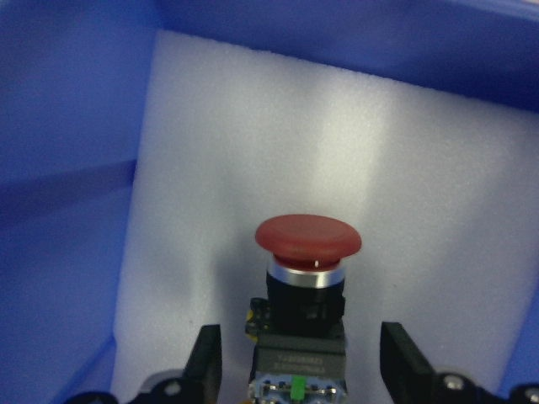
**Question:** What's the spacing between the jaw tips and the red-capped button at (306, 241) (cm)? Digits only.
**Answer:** 5.0

